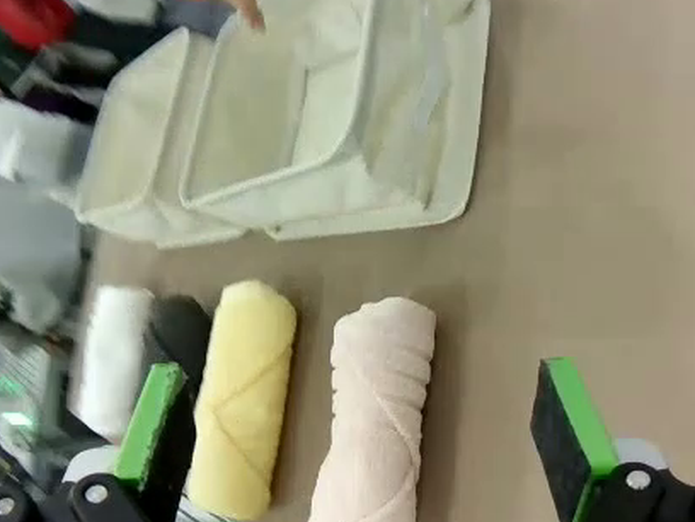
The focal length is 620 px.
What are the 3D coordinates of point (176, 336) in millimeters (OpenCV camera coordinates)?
(-198, 89, 691)

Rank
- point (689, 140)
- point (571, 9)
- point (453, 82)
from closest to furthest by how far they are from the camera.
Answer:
point (689, 140)
point (571, 9)
point (453, 82)

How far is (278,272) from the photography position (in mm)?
665

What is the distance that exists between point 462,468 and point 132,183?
26.61 inches

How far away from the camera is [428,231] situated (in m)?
0.510

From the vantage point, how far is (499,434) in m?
0.416

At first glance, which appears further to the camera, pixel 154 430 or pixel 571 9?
pixel 571 9

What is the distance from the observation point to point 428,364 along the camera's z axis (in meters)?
0.457

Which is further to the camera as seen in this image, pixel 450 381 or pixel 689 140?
pixel 450 381

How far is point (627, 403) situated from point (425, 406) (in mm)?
168

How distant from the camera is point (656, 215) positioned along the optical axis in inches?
14.14

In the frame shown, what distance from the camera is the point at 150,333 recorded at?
0.708 m

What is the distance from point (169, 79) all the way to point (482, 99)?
1.589 feet

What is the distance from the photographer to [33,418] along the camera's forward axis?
6.325 ft

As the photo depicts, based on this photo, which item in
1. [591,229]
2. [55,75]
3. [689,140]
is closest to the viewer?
[689,140]

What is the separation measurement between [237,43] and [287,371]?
362mm

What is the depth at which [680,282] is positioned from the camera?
339 millimetres

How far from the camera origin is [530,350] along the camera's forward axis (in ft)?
1.354

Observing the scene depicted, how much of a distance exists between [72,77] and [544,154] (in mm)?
3644

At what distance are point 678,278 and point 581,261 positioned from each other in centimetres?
7.2

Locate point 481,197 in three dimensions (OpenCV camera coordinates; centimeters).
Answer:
(10.5, -5.0, 47.3)

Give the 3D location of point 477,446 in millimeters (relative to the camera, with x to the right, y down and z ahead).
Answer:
(93, 136, 428)

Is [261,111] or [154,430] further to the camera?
[261,111]
